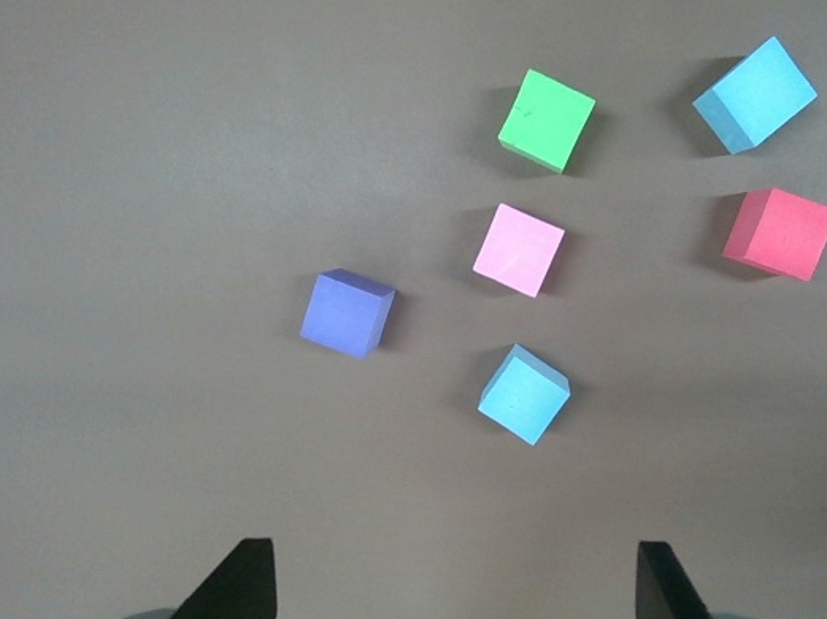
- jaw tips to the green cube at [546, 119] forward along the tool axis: 354 millimeters
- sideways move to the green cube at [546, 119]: 53 millimeters right
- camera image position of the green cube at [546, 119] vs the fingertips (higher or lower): higher
